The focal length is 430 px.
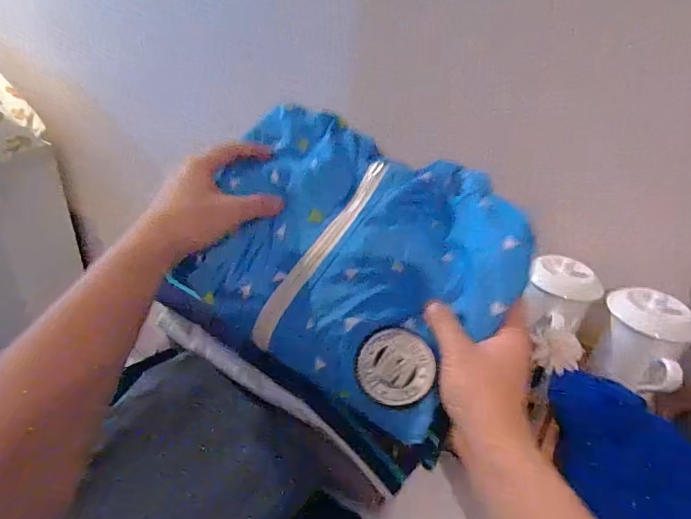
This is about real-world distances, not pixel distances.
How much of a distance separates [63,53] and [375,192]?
48.47 inches

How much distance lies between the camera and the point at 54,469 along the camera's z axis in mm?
253

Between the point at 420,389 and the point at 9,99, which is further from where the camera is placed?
the point at 9,99

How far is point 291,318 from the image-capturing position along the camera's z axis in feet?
1.103

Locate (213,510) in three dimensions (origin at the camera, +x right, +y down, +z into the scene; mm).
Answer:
(-95, 181, 314)

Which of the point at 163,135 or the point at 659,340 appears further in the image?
the point at 163,135

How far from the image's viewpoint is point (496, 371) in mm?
291

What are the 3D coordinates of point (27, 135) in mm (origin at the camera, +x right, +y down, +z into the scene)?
(-775, -303, 1066)

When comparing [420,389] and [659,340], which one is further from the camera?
[659,340]

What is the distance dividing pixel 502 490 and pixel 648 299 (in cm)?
27.9

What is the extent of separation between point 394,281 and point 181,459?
20.8 cm

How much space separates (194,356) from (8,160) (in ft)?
3.217

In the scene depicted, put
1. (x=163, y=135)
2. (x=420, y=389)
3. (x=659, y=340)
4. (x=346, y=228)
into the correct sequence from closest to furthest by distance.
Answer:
(x=420, y=389), (x=346, y=228), (x=659, y=340), (x=163, y=135)

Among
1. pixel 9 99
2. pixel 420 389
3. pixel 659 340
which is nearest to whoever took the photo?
pixel 420 389

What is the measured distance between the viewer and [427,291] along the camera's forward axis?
337mm

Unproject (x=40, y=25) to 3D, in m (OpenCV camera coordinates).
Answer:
(-0.765, -0.586, 1.096)

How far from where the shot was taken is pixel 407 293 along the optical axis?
0.336 meters

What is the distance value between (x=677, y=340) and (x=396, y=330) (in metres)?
0.298

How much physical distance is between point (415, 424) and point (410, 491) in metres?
0.115

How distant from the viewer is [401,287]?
337 mm

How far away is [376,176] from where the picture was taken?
0.369 m

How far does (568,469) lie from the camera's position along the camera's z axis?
392 mm

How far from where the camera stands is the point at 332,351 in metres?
0.321
